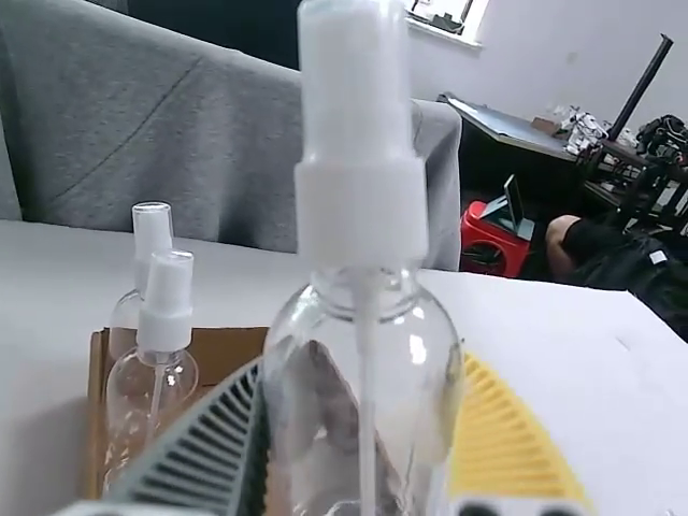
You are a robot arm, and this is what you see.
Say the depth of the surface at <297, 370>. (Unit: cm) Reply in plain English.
Along the camera's viewing axis, the surface at <297, 370> is 9.7 cm out.
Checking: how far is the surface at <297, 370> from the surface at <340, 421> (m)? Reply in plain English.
The Euclidean distance from the surface at <297, 370> to the surface at <340, 421> measures 0.013 m.
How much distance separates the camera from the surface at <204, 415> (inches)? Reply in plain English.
Measured from the camera, the surface at <204, 415> is 3.7 in away.
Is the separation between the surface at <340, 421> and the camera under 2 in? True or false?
false
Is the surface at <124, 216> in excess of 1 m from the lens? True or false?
false
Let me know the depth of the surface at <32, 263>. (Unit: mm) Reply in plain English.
The camera is separated from the surface at <32, 263> by 450 mm.
